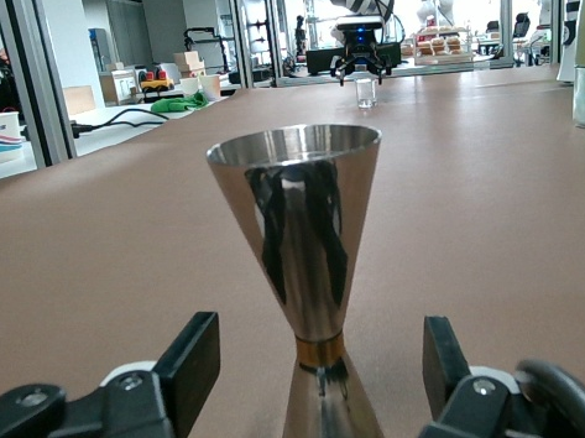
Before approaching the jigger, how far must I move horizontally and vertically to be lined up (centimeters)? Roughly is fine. left 0 cm, up 6 cm
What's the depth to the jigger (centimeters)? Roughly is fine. 11 cm
